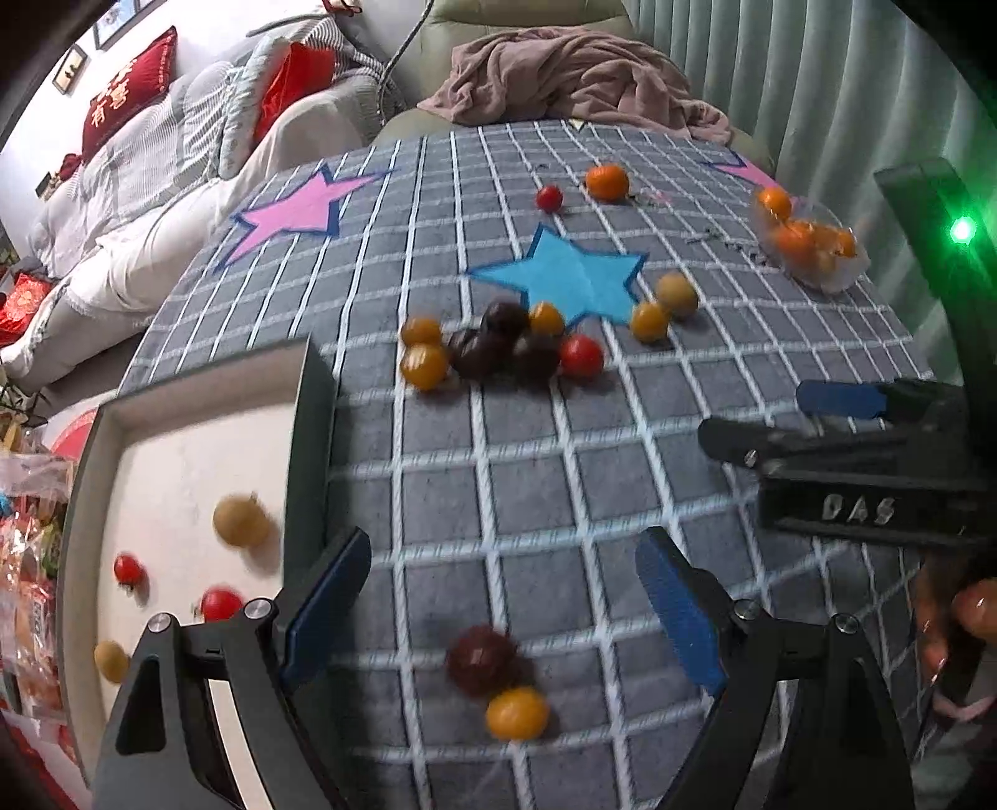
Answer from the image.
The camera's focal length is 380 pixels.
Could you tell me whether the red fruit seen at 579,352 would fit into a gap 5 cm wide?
Yes.
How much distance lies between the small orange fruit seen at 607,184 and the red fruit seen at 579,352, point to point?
Approximately 20.3 cm.
